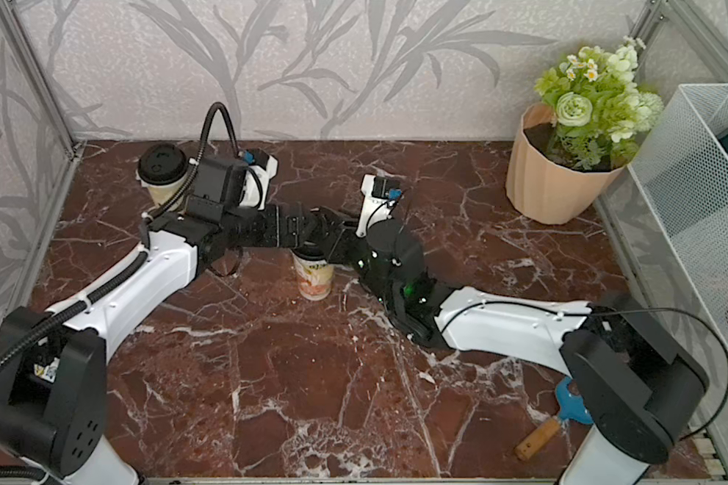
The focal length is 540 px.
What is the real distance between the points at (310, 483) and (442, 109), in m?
0.799
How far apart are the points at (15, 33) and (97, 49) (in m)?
0.145
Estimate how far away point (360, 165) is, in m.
1.188
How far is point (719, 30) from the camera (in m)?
0.881
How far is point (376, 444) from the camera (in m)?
0.824
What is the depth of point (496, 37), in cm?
106.6
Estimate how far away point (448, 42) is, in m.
1.085
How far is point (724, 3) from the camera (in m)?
0.871
